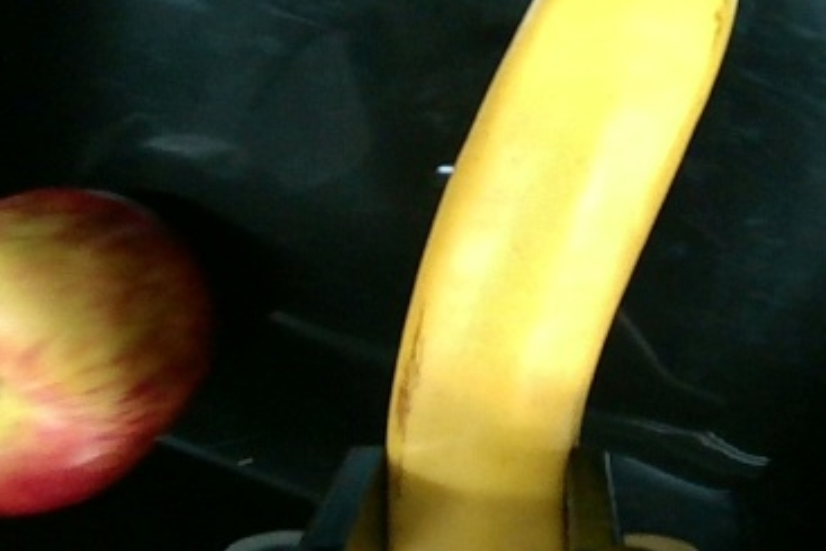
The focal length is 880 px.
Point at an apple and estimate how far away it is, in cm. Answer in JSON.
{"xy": [30, 345], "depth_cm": 18.1}
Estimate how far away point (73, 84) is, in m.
0.232
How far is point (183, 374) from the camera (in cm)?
20.6
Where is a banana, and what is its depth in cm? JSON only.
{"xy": [570, 158], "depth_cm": 13.1}
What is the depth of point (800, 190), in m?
0.219
